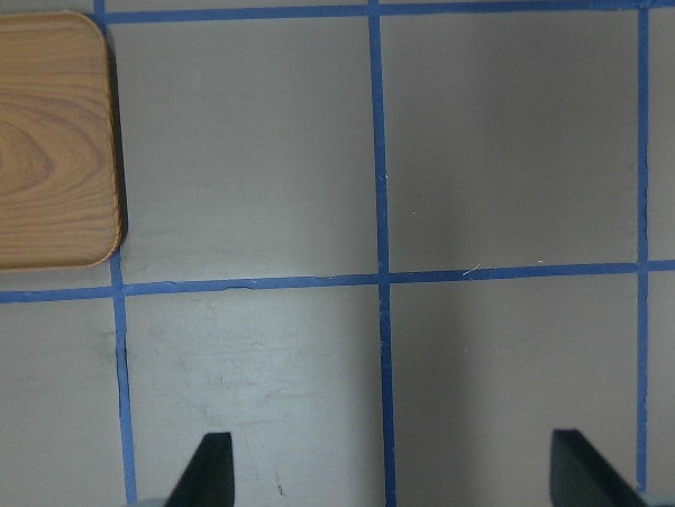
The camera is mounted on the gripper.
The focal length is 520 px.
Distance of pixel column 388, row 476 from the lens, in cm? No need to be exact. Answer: 49
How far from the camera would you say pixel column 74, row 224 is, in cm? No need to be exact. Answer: 47
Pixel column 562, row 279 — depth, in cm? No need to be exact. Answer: 48
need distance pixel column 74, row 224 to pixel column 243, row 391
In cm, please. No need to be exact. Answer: 21
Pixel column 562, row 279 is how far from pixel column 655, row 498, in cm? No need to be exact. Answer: 23
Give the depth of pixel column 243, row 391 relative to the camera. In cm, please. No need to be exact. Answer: 48
